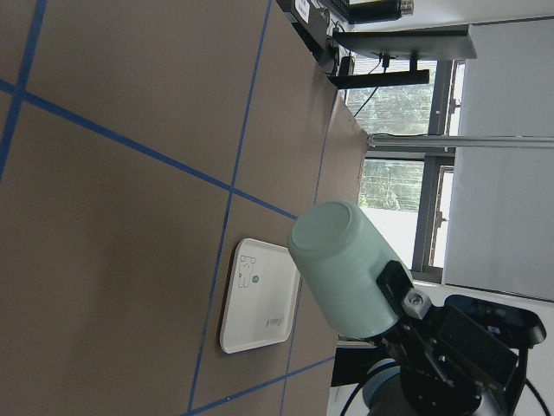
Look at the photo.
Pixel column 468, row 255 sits 2392 mm from the camera.
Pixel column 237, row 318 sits 801 mm from the camera.
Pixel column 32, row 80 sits 411 mm from the camera.
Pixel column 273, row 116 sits 856 mm from the camera.
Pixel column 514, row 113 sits 2496 mm from the camera.
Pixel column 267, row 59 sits 808 mm from the camera.
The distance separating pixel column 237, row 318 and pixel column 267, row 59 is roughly 522 mm.
